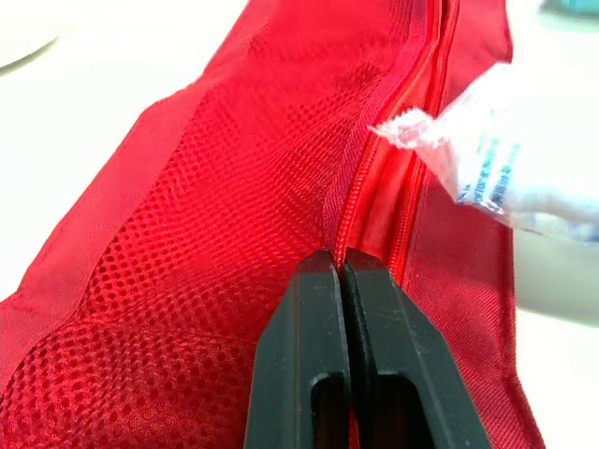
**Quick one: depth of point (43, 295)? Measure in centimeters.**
12.6

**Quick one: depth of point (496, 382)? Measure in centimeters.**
10.2

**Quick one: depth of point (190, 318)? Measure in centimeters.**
10.6

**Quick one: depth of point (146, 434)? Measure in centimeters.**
8.7

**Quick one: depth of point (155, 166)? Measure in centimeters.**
15.3

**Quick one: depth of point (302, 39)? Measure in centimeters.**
17.6

